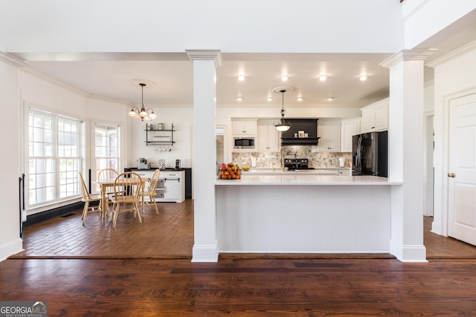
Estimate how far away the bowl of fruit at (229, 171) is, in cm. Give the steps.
Edges: (218, 171), (241, 171)
Real size ≈ 28.1 cm
Apparent size = 241 - 218 = 23 px
Focal length ≈ 230 px
Distance from the camera = focal length · real size / apparent size = 230 · 28.1 / 23 = 281.0 cm
